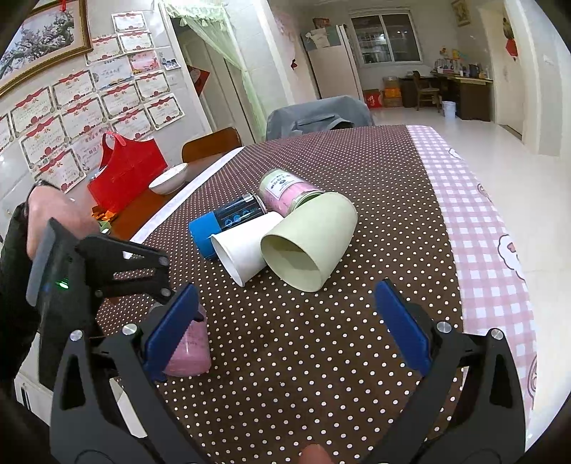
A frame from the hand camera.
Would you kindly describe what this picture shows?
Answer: A gripper with dark and blue fingers is over a dining table where cups and cans are lying on their sides, with a bright room stretching out behind.
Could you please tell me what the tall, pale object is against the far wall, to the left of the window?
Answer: It looks like a refrigerator with some things placed on top of it.
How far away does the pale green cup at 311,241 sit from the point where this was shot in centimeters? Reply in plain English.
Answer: Its depth is about 19.1 cm.
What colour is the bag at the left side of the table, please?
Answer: Bright red
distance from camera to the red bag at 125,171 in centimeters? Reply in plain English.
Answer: 78.2 cm or so.
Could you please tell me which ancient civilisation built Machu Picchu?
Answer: Machu Picchu was built by the Inca in the fifteenth century.
